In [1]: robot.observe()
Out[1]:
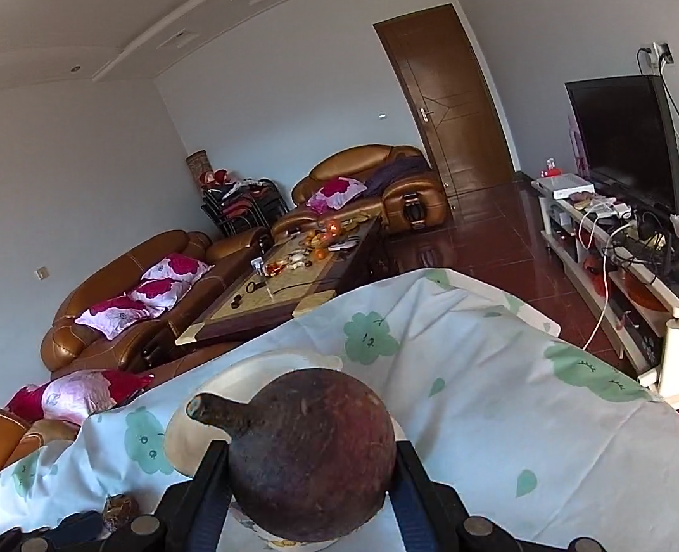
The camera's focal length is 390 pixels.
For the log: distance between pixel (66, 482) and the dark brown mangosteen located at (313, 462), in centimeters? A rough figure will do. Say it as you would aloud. thirty-three centimetres
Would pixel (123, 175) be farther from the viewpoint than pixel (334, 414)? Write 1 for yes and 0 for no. 1
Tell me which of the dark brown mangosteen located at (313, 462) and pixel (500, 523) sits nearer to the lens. the dark brown mangosteen located at (313, 462)
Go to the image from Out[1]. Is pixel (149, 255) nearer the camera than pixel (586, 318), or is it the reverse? pixel (586, 318)
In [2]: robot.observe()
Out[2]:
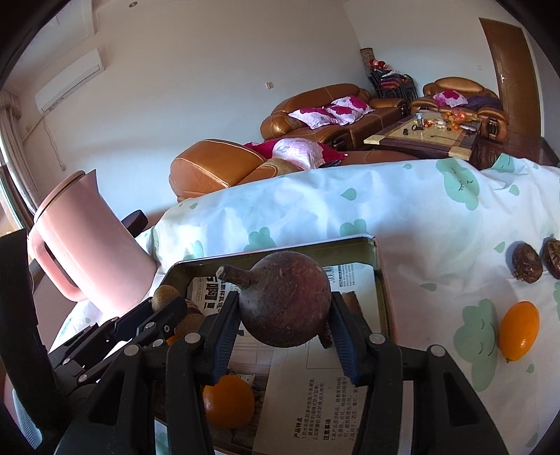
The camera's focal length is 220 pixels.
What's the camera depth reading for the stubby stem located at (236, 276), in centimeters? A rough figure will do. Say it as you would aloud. ten centimetres
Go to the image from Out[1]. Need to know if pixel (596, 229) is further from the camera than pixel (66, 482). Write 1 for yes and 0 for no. 1
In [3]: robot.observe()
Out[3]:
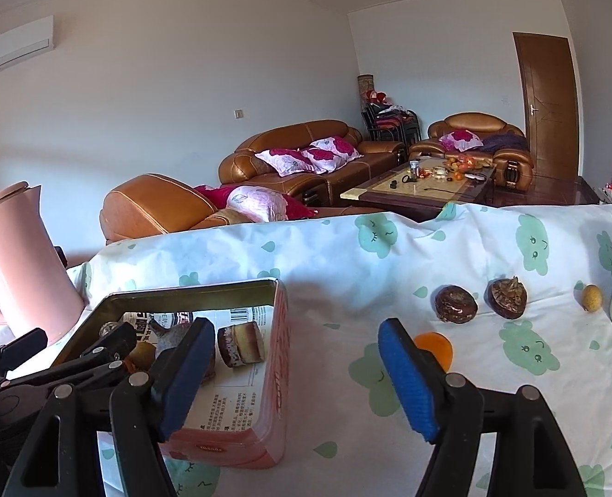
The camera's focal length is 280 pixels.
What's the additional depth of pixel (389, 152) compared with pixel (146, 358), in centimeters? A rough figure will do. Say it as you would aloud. two hundred ninety-five centimetres
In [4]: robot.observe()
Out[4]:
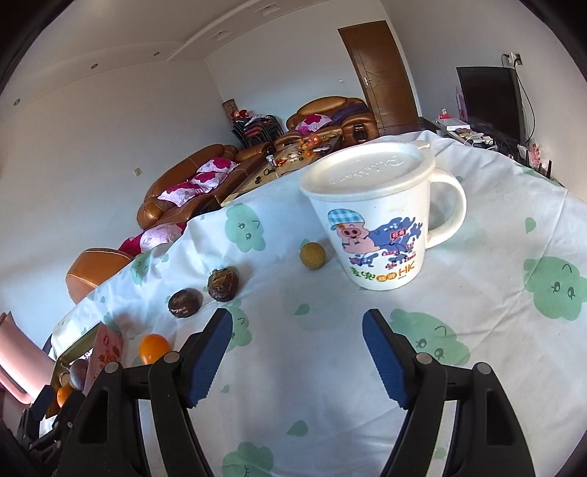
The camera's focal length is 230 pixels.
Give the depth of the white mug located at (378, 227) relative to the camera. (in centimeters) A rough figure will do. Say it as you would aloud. thirteen centimetres
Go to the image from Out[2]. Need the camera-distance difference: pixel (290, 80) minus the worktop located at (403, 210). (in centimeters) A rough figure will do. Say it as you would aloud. two hundred fifteen centimetres
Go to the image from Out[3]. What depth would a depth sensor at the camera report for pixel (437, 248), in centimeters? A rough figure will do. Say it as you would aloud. twenty-four centimetres
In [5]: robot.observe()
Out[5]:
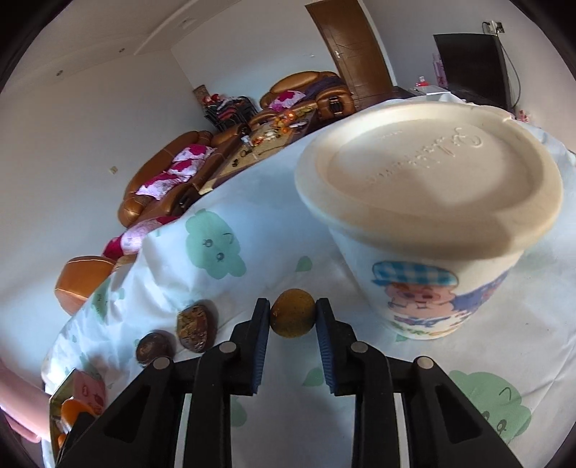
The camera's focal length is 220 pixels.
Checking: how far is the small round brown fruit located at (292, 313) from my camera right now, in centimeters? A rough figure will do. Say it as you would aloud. eleven centimetres
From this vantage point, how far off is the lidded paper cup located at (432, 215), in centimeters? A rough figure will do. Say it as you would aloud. five centimetres
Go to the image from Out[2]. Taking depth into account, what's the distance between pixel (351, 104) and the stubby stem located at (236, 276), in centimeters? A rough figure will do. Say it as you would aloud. two hundred ninety-five centimetres
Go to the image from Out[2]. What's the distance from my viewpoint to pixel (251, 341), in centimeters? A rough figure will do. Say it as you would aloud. sixteen centimetres
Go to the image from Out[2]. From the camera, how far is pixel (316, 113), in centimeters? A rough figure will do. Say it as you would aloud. one hundred ninety-eight centimetres
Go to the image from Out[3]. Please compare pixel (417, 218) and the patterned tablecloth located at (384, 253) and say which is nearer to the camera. the patterned tablecloth located at (384, 253)
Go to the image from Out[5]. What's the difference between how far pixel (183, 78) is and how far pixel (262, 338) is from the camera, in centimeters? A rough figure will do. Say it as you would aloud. two hundred eighty-nine centimetres
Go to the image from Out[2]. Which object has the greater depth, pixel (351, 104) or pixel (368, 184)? pixel (351, 104)
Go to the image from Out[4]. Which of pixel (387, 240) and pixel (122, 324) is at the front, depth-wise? pixel (387, 240)
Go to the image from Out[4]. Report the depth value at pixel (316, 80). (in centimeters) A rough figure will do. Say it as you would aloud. three hundred fourteen centimetres
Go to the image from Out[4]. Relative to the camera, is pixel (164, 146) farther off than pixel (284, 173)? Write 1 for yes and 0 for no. 1
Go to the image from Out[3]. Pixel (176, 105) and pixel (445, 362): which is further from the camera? pixel (176, 105)
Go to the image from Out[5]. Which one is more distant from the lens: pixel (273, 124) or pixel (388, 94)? pixel (388, 94)
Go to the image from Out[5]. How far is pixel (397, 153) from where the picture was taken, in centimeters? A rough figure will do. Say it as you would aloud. eight centimetres
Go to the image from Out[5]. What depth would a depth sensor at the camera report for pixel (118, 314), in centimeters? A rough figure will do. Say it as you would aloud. seventeen centimetres
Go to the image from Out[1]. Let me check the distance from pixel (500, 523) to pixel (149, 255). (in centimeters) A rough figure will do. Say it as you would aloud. three hundred forty-five centimetres
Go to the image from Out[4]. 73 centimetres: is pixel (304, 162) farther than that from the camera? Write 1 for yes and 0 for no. 1
